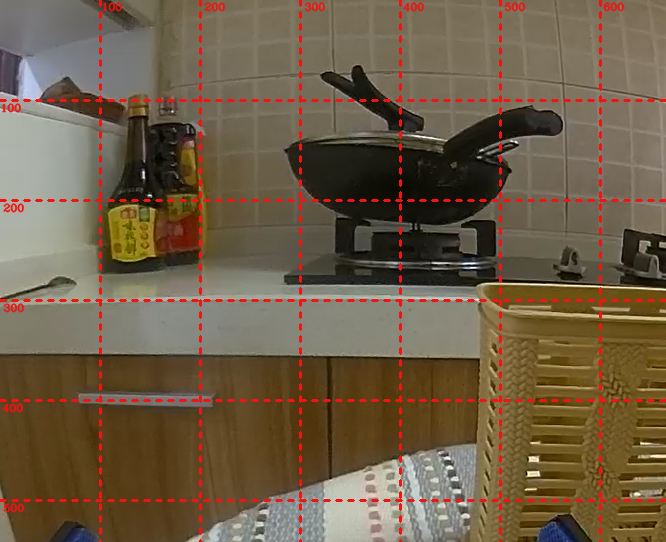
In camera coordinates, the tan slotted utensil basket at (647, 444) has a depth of 19.3 cm.
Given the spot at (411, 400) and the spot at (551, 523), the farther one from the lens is the spot at (411, 400).
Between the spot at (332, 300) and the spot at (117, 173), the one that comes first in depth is the spot at (332, 300).
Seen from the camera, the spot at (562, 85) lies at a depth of 97.7 cm.
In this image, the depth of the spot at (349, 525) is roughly 29.5 cm.
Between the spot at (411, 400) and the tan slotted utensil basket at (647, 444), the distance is 27.8 cm.
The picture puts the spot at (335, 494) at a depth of 32.7 cm.
